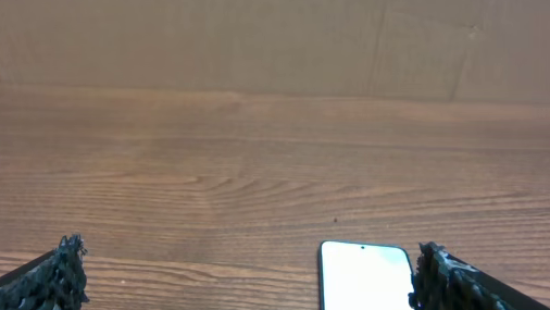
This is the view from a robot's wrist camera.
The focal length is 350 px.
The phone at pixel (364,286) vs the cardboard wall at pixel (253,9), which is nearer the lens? phone
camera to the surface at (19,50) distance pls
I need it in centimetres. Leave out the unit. 57.7
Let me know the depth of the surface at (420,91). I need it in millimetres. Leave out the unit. 622
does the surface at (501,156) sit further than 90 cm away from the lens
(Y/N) N
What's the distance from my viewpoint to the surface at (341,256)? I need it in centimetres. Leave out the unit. 31.3
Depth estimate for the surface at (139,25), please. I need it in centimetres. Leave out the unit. 55.6
